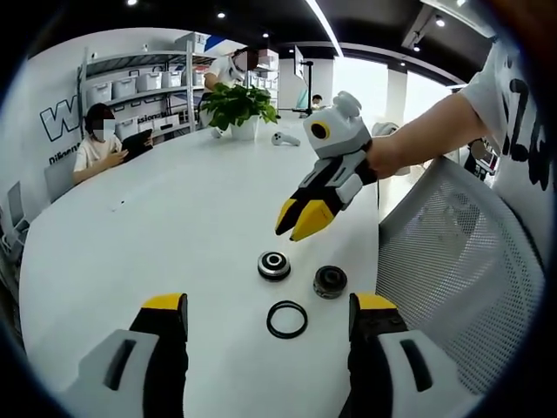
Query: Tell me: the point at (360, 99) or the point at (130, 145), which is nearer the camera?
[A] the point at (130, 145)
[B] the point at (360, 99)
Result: [A]
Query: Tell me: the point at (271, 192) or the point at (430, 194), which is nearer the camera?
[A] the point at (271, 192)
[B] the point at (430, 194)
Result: [B]
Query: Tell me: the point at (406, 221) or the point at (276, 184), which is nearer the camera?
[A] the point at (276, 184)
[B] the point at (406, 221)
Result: [B]
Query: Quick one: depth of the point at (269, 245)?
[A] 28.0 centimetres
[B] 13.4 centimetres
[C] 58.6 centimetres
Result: [A]
